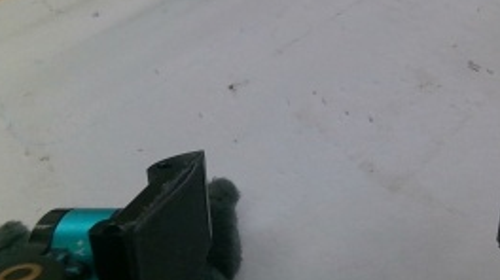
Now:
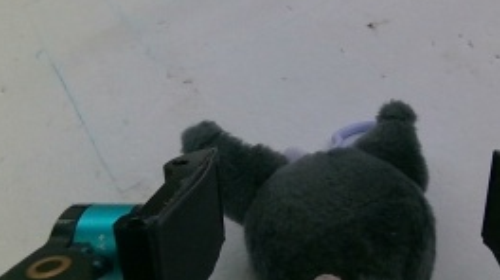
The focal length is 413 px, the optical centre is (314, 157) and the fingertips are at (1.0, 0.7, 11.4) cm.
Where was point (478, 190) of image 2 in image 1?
[309, 258]
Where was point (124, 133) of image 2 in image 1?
out of view
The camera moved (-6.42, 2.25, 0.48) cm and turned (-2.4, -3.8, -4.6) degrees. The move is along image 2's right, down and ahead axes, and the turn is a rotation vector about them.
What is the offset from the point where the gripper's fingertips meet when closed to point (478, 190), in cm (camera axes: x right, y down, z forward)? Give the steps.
Same point in image 1: (309, 258)
Lens distortion: small
With the camera's turn undone = (309, 258) rotated by (2.4, 3.8, 4.6) degrees = (329, 240)
Shift in x = 329 − 478 = -149 px
Pixels from centre = 329 − 314 = 15 px
Depth = (focal length × move right − pixels from centre × move ahead) ÷ shift = (413 × (-6.42) − 15 × 0.48) ÷ (-149) = (-2651.46 − 7.2) ÷ (-149) = -2658.66 ÷ (-149) = 17.8 cm
Right of the camera = (x − centre x) × depth ÷ focal length = (478 − 314) × 17.8 ÷ 413 = 7.1 cm
Down from the camera = (y − centre y) × depth ÷ focal length = (190 − 157) × 17.8 ÷ 413 = 1.4 cm
Offset = (right, down, depth) − fingertips = (7.1, 1.4, 17.8) − (1.0, 0.7, 11.4) = (6.1, 0.7, 6.4) cm
Between the fingers? no
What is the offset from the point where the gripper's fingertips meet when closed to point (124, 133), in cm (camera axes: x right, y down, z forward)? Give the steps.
Same point in image 1: out of view, so can't triangulate
Estimated depth ≈ 21.9 cm
Right of the camera = (x − centre x) × depth ÷ focal length = (124 − 314) × 21.9 ÷ 413 = -10.1 cm
Down from the camera = (y − centre y) × depth ÷ focal length = (133 − 157) × 21.9 ÷ 413 = -1.3 cm
Offset = (right, down, depth) − fingertips = (-10.1, -1.3, 21.9) − (1.0, 0.7, 11.4) = (-11.1, -2.0, 10.5) cm
Between the fingers? no
